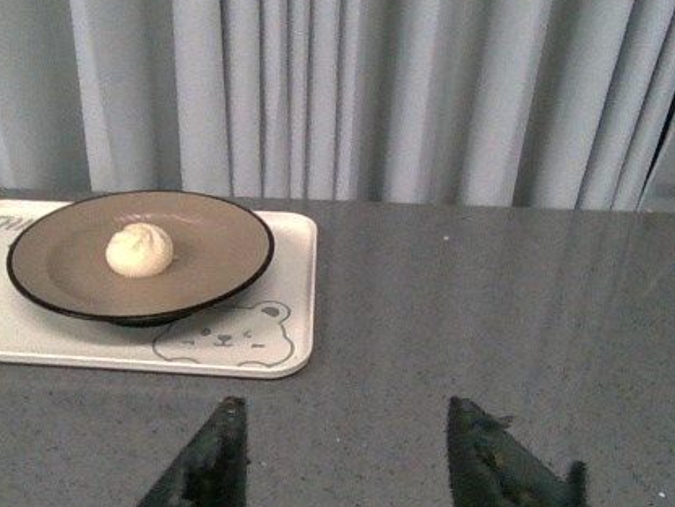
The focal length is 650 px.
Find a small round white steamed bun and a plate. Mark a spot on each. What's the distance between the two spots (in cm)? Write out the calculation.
Small round white steamed bun: pixel (138, 251), depth ~ 54.6 cm
Plate: pixel (59, 267), depth ~ 55.2 cm
Difference in the image plane ~ 7.1 cm
Depth difference = 55.2 - 54.6 = 0.6 cm
Straight-line distance = sqrt(difference in the image plane**2 + depth difference**2) = sqrt(7.1**2 + 0.6**2) = 7.1 cm
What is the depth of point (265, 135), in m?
0.716
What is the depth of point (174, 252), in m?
0.599
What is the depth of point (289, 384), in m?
0.467
